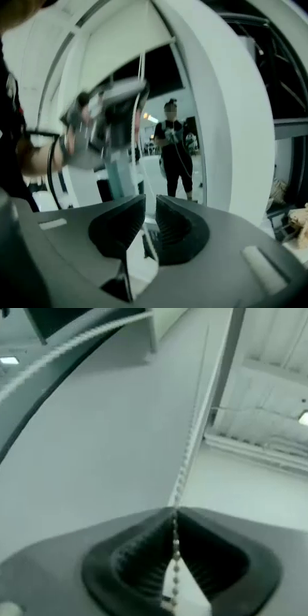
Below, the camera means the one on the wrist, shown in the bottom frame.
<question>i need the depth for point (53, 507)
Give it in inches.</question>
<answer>9.5 in.</answer>
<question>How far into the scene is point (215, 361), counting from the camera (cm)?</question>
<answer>Somewhere near 32.6 cm.</answer>
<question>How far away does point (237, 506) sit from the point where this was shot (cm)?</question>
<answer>228.0 cm or so.</answer>
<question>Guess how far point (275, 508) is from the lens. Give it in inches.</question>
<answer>Looks like 85.8 in.</answer>
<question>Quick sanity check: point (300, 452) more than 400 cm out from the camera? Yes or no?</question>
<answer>no</answer>
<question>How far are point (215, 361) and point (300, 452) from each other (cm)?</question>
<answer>My estimate is 272.5 cm.</answer>
